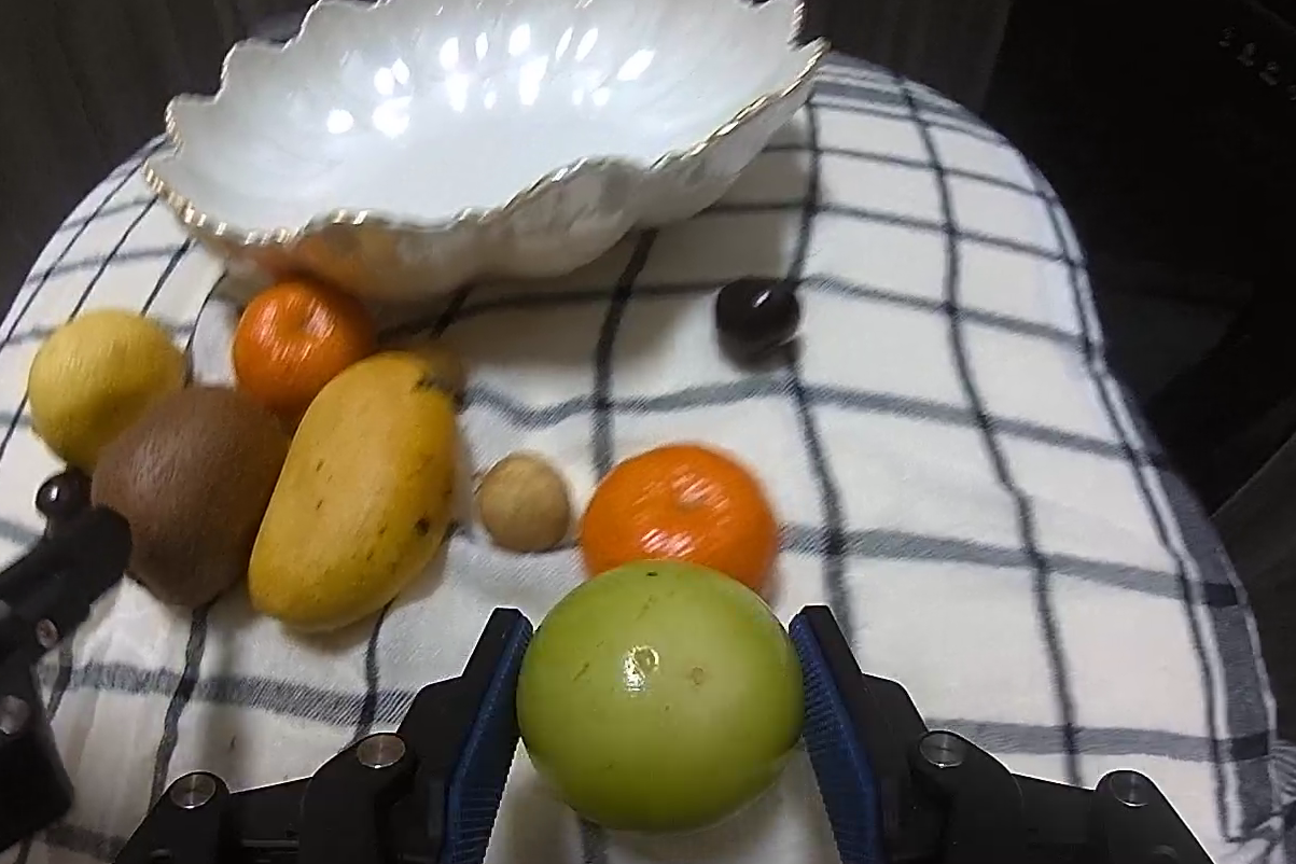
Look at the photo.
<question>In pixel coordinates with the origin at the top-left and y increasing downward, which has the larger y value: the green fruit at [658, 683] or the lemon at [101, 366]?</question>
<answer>the green fruit</answer>
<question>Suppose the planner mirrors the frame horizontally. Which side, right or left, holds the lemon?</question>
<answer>right</answer>
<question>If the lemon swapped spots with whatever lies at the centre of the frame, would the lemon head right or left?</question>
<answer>right</answer>
